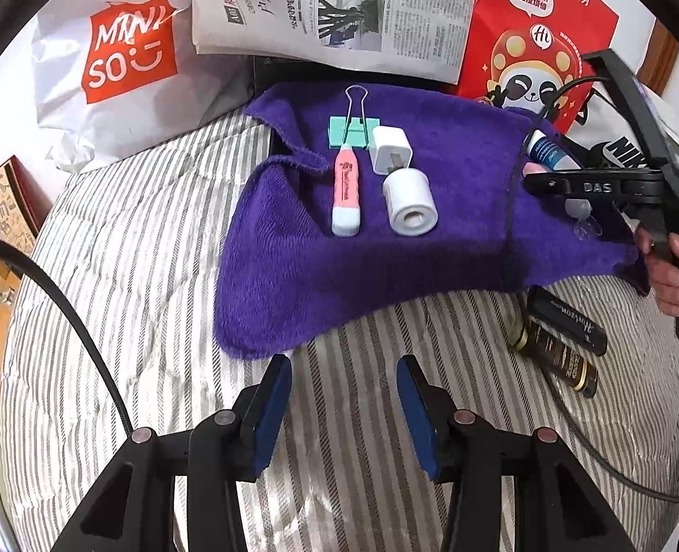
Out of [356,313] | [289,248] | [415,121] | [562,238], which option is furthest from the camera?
[415,121]

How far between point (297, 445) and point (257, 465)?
5.2 centimetres

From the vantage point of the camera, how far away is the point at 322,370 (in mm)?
131

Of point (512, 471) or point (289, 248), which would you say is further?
point (289, 248)

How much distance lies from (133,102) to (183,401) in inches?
9.08

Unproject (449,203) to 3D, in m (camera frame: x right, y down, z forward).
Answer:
(0.080, -0.053, 0.195)

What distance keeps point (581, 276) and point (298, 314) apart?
0.227 meters

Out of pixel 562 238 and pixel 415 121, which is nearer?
pixel 562 238

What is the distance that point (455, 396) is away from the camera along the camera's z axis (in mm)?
127

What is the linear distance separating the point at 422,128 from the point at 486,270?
182mm

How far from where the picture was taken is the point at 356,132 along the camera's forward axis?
213 mm

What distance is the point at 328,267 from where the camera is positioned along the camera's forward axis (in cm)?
12.3

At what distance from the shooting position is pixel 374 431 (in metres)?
0.116

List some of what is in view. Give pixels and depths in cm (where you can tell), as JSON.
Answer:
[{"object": "white bag", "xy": [113, 79]}, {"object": "dark tube", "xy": [557, 356], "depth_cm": 13.0}]

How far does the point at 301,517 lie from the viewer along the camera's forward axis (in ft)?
0.301

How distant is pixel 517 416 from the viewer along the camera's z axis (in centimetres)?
12.1

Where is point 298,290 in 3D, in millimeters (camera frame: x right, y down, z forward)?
(-18, 6, 123)

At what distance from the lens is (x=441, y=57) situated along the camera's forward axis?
21.6 cm
